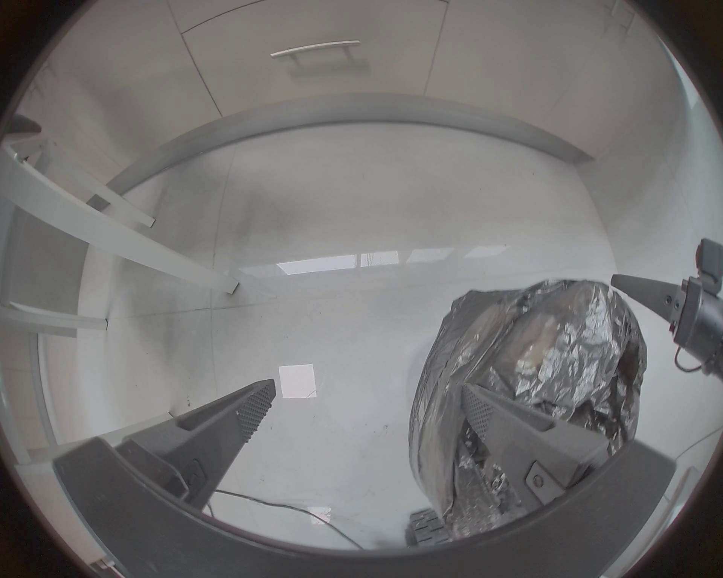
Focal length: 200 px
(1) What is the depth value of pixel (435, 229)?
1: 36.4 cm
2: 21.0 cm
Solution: 1
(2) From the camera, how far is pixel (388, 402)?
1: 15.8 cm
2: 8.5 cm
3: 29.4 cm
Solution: 3
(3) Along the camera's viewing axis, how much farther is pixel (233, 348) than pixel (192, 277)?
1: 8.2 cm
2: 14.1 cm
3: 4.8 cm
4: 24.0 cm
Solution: 1
